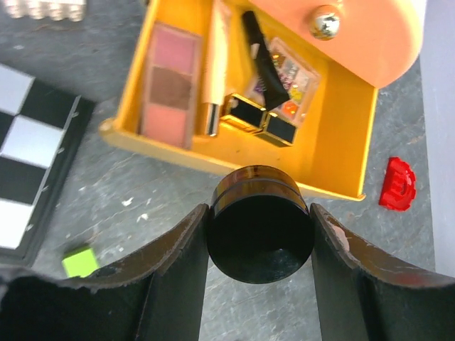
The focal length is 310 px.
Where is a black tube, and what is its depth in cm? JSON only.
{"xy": [275, 91], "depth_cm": 28.3}
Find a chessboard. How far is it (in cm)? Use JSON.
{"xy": [23, 120], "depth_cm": 26.0}
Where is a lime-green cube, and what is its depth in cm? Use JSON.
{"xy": [80, 264], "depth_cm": 29.3}
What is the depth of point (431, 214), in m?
0.665
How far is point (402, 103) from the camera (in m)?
0.608
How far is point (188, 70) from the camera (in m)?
0.267
